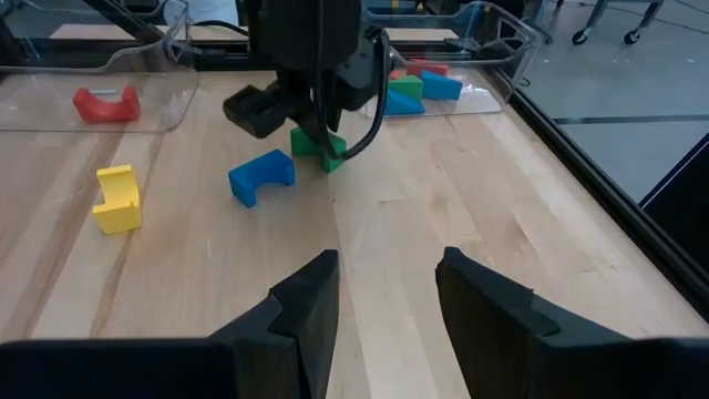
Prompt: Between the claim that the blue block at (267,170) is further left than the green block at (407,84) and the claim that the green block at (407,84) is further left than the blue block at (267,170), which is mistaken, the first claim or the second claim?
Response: The second claim.

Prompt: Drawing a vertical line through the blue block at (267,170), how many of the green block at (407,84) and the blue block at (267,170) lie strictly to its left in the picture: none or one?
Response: None.

